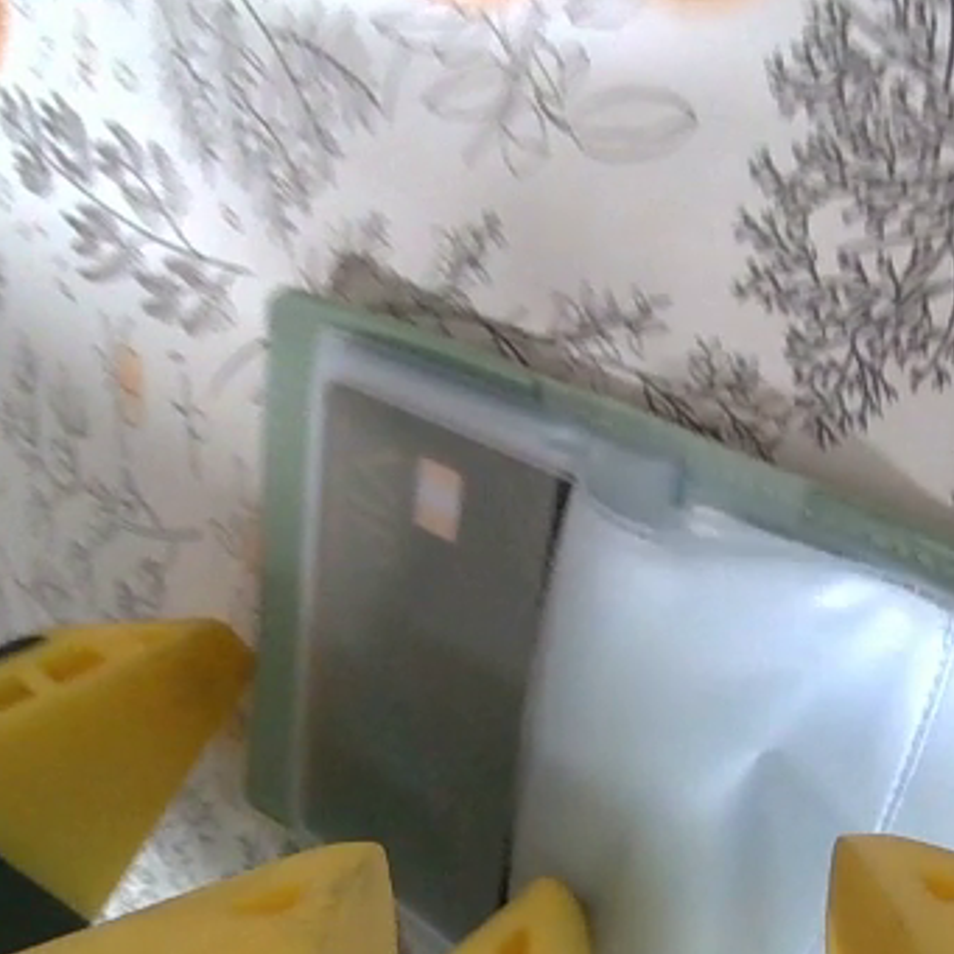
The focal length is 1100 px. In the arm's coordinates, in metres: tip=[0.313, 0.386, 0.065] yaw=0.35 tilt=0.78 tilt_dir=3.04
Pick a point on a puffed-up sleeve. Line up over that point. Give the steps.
Puffed-up sleeve: at (815, 756)
Going straight down, the gripper lands at: (865, 739)
Gap right in the image ≈ -0.007 m
Gap up in the image ≈ -0.004 m
Image right, in the arm's axes = (cos(yaw), sin(yaw)) = (cos(0.35), sin(0.35)) = (0.939, 0.343)
Image up, in the arm's axes = (-sin(yaw), cos(yaw)) = (-0.343, 0.939)
Move = gap right * image right + gap up * image up = -0.007 * (0.939, 0.343) + (-0.004) * (-0.343, 0.939) = (-0.005, -0.006) m
Goal = tip + move = (0.313, 0.386) + (-0.005, -0.006) = (0.308, 0.380) m
Length of the move = sqrt((-0.005)^2 + (-0.006)^2) = 0.008 m
Lined up to begin with (within 0.02 m)? 0.008 < 0.02, so yes
